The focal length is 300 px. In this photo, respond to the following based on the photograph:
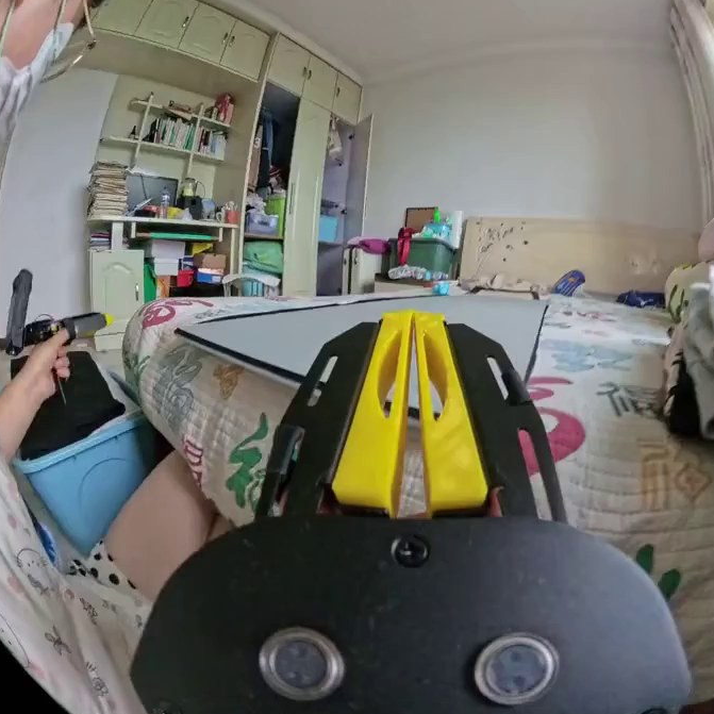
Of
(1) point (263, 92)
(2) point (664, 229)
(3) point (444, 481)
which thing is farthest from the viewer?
(1) point (263, 92)

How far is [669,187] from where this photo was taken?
52.20 inches

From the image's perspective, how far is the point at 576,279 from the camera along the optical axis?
1969 millimetres

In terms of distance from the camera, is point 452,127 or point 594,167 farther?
point 452,127

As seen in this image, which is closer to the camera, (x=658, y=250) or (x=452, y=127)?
(x=658, y=250)

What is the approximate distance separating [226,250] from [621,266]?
3622 millimetres

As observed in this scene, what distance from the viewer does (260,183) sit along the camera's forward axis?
2.653 m

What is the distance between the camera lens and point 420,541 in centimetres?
4.9

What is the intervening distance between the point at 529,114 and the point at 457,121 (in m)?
0.786

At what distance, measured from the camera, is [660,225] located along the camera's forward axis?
4.883 feet

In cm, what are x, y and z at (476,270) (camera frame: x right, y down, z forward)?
(111.1, -80.5, 258.1)

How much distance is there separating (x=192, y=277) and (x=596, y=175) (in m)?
3.891

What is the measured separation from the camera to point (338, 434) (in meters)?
0.077

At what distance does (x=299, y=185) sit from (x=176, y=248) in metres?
1.424

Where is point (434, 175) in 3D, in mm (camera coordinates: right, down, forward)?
(764, -1913, 2706)

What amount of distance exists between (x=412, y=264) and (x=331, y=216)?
4.753ft

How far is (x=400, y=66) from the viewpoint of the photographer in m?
2.575

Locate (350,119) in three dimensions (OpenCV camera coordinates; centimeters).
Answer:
(-21.3, -294.8, 305.5)

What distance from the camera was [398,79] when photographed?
8.779 feet

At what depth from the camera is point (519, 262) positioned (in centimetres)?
232.5

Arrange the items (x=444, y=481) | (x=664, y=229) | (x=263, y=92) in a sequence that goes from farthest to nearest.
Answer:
(x=263, y=92)
(x=664, y=229)
(x=444, y=481)

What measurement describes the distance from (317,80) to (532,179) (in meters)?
2.680

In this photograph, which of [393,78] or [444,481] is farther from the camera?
[393,78]
